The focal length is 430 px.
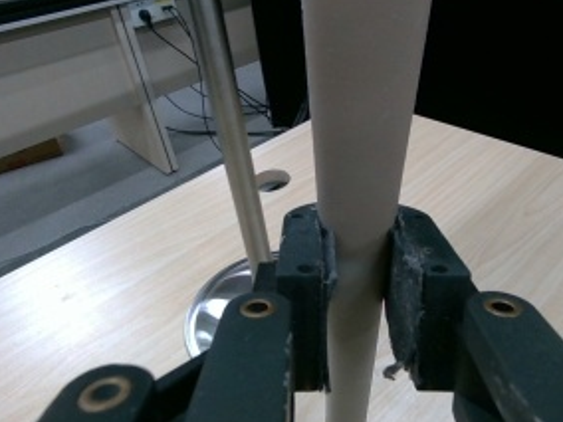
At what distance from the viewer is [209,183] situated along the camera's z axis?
1.789ft

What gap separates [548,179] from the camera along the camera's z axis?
461 millimetres

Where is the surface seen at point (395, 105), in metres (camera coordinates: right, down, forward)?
(0.019, -0.018, 0.071)

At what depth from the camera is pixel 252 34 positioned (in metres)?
1.661

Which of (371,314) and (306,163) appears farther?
(306,163)

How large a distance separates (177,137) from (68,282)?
1.573 meters

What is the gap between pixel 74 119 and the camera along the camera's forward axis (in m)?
1.455

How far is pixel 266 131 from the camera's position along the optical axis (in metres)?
1.812

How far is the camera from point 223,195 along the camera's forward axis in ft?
1.714

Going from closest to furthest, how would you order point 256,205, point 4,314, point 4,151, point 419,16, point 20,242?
1. point 419,16
2. point 256,205
3. point 4,314
4. point 4,151
5. point 20,242

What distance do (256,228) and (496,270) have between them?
0.223m

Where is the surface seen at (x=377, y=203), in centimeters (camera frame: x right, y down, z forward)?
(1.9, -0.2, 8.2)

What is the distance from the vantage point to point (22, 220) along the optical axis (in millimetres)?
1595

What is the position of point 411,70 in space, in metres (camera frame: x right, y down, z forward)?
(0.021, -0.023, 0.068)

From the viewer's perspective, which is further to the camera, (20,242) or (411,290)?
(20,242)

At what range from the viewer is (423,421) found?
10.86 inches

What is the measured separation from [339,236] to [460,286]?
0.084ft

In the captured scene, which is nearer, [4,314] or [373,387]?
[373,387]

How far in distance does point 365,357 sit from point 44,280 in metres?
0.424

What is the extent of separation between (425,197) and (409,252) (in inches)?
16.11

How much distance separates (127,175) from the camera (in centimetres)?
176.4

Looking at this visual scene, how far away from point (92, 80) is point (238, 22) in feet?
1.822

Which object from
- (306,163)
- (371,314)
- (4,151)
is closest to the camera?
(371,314)
